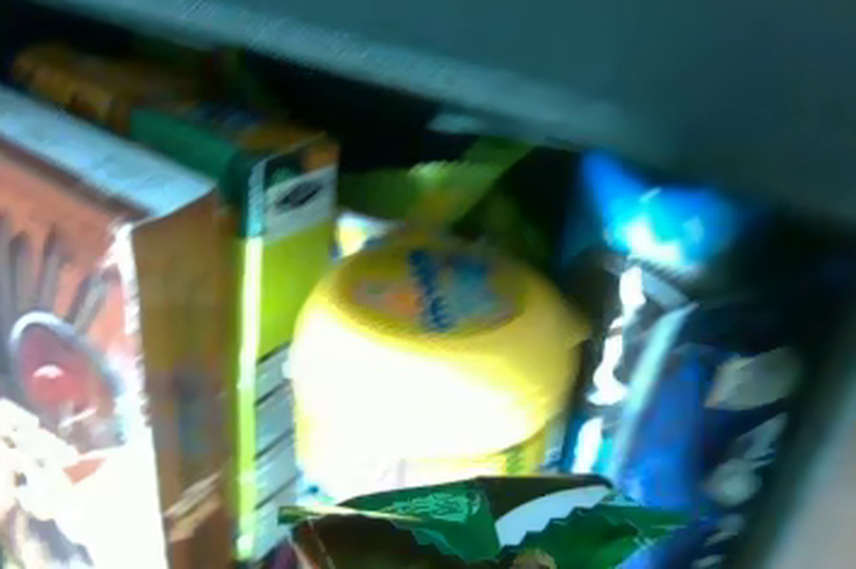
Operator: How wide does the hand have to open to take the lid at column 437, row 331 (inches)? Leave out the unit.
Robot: 2.2
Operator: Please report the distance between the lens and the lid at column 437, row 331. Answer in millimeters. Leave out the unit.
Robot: 147
